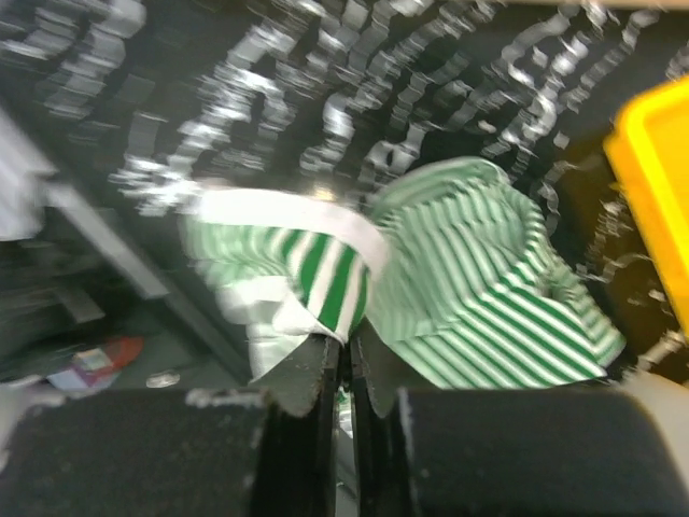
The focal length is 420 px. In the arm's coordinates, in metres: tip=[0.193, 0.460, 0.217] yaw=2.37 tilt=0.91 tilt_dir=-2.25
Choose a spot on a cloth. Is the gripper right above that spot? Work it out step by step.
Cloth: at (450, 266)
Spot straight below the gripper: (343, 318)
Error right in the picture ≈ 0.053 m
Error up in the picture ≈ 0.020 m
Picture right, in the arm's axes = (cos(yaw), sin(yaw)) = (cos(2.37), sin(2.37)) = (-0.717, 0.697)
Picture up, in the arm's axes = (-sin(yaw), cos(yaw)) = (-0.697, -0.717)
Move = error right · picture right + error up · picture up = 0.053 · (-0.717, 0.697) + 0.020 · (-0.697, -0.717) = (-0.052, 0.023) m
Goal = tip + move = (0.193, 0.460) + (-0.052, 0.023) = (0.141, 0.483) m
Length of the move = √((-0.052)² + 0.023²) = 0.057 m
Lined up (within 0.02 m)? 0.057 ≥ 0.02, so no
